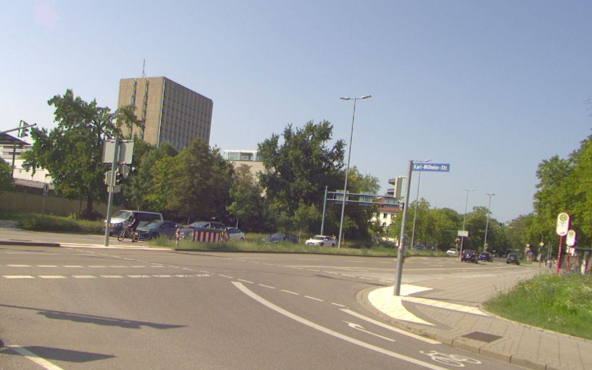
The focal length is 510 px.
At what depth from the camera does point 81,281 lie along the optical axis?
9707mm

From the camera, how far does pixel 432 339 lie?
30.6 ft

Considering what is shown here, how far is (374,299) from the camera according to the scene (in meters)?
13.0

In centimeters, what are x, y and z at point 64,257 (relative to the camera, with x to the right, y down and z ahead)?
(-677, 201, 1422)

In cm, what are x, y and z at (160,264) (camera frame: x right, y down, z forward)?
(-413, 233, 1510)

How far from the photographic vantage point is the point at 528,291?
1418 centimetres

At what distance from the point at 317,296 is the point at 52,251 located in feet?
29.9

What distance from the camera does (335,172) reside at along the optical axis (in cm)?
8100

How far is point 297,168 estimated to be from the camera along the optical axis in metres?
78.8

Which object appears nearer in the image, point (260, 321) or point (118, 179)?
point (260, 321)

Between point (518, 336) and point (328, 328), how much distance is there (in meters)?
3.89

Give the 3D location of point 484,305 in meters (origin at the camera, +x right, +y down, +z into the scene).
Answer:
(4.68, 2.94, 13.26)

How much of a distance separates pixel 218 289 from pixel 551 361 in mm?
6525

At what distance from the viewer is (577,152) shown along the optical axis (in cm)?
6714

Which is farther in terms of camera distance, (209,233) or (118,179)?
(209,233)

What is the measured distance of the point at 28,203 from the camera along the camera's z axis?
2030 inches

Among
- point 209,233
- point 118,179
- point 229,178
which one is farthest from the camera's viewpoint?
point 229,178

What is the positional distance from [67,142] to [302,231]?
42.3 meters

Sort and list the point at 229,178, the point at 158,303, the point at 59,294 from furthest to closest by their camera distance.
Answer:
the point at 229,178 > the point at 158,303 > the point at 59,294

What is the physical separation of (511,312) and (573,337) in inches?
77.9

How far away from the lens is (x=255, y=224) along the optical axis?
73769 millimetres

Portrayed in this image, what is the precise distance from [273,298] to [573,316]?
666 centimetres

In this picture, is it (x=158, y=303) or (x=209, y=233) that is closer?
(x=158, y=303)
